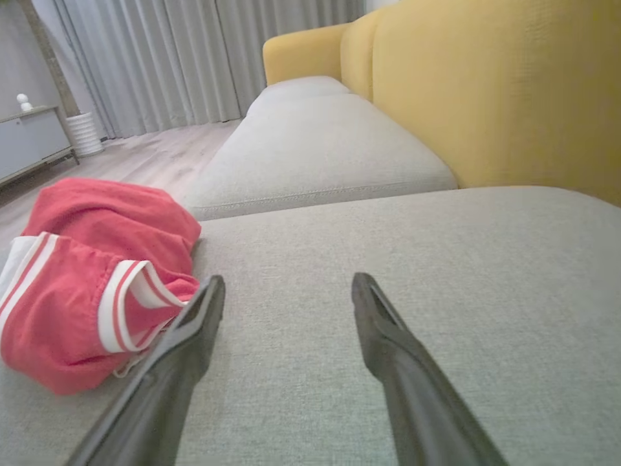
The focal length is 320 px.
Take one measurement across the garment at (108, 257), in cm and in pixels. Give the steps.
Physical span ≈ 17.6 cm
Endpoints: (38, 380), (149, 188)
Span in pixels = √((149 − 38)² + (380 − 188)²) = 222 px
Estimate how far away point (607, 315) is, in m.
0.217
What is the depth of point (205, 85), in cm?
338.4
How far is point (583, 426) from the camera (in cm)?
16.4
